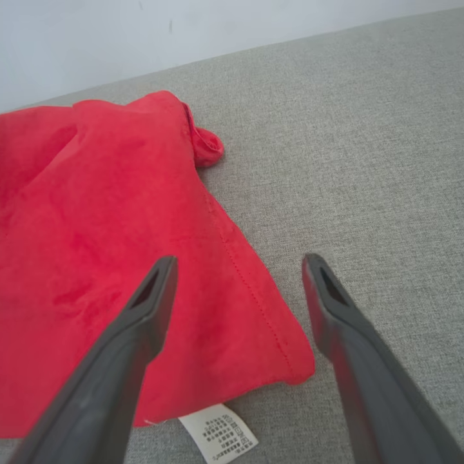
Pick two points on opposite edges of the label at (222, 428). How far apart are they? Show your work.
Real span ≈ 2.2 cm
Edges: (196, 445), (240, 417)
Span in the image = sqrt((240 - 196)^2 + (445 - 417)^2) = 52 px
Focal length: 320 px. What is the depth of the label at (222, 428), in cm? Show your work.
Distance from the camera = focal length * real span / span in the image = 320 * 2.2 / 52 = 13.5 cm
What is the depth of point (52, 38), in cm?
46.8
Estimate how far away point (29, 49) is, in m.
0.477
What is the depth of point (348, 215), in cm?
18.4
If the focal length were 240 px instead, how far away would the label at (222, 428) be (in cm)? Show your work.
Distance from the camera = focal length * real span / span in the image = 240 * 2.2 / 52 = 10.2 cm
